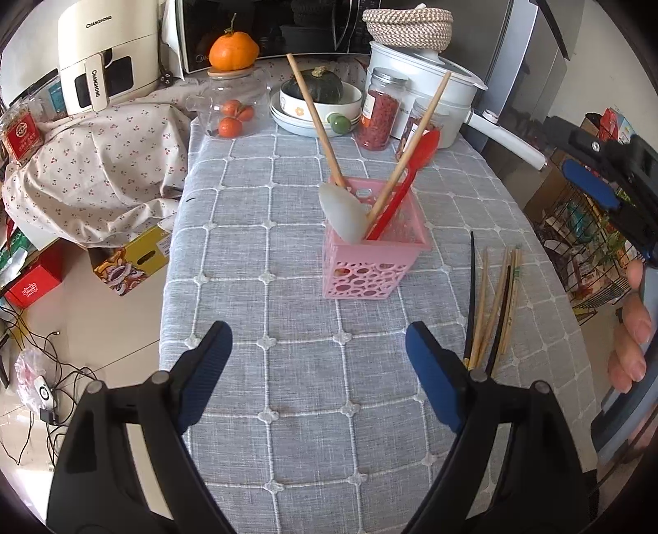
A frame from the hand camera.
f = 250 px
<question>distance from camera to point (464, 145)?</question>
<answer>47.6 cm</answer>
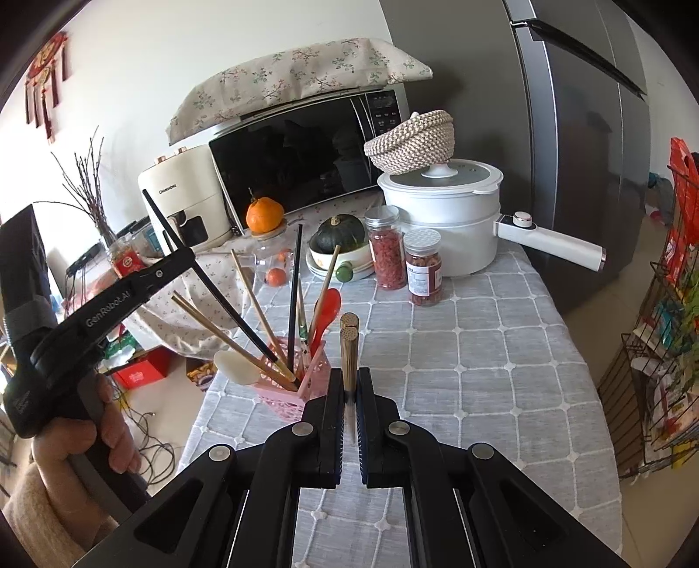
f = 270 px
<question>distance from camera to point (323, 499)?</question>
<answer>24.5 cm</answer>
